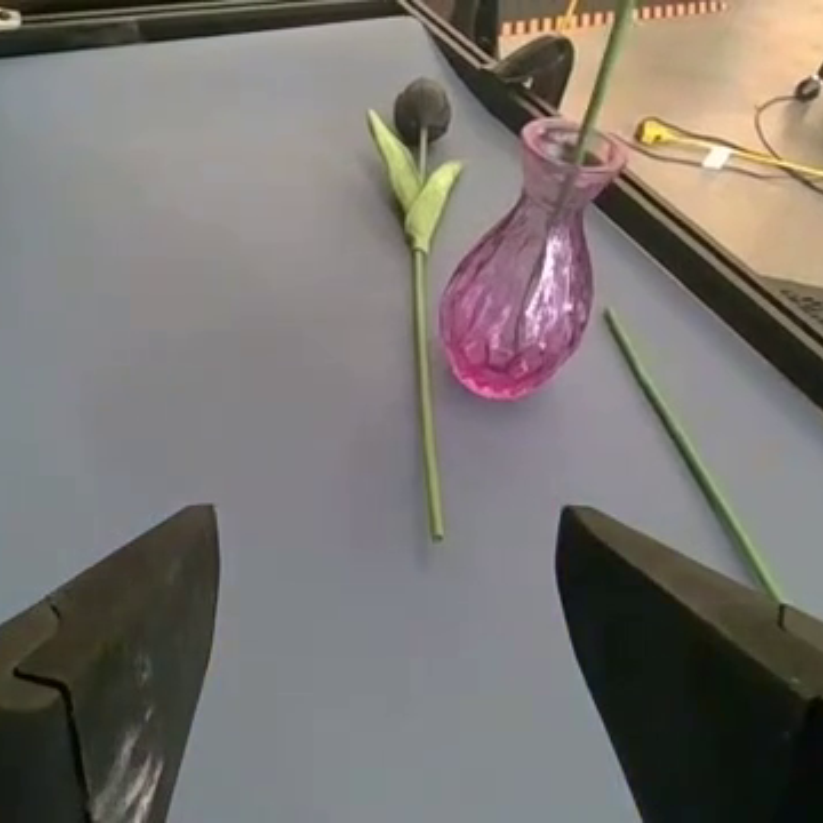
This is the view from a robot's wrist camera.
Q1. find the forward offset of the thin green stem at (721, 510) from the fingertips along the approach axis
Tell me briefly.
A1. Close to 6.5 in.

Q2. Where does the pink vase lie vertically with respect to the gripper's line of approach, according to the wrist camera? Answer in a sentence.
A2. The pink vase is 0.1 in up.

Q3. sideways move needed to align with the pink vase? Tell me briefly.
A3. Should be 2.5 in to the right.

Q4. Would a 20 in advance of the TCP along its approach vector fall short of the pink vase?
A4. No

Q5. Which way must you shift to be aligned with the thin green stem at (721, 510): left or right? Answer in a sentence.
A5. The answer is right.

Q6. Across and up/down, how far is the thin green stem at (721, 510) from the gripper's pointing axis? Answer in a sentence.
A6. It's 5.8 in to the right and 3.2 in down in the gripper's frame.

